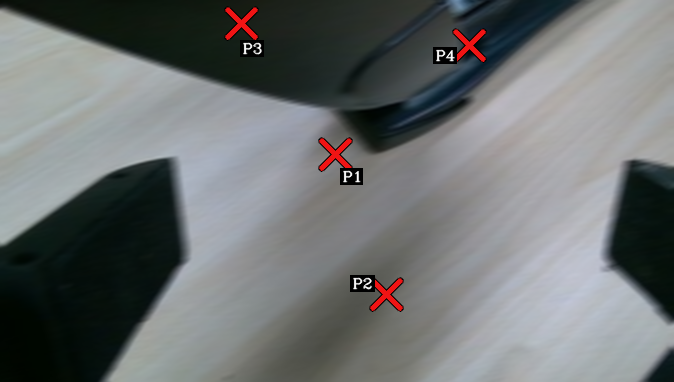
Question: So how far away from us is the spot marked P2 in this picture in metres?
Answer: 0.169

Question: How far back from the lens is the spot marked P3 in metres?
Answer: 0.074

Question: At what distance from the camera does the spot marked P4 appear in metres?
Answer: 0.186

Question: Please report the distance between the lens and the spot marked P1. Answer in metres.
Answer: 0.186

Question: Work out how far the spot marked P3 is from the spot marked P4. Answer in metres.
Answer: 0.138

